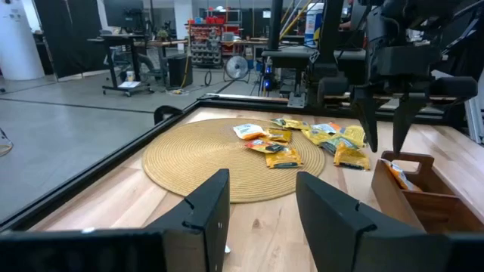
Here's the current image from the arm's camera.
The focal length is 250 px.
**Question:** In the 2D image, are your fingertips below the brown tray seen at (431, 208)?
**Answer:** No.

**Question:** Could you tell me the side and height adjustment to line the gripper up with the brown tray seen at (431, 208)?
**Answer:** 23.3 cm right, then 13.8 cm down.

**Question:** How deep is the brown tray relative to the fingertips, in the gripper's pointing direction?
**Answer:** Approximately 16.9 cm.

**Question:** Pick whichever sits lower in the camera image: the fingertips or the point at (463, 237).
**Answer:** The point at (463, 237).

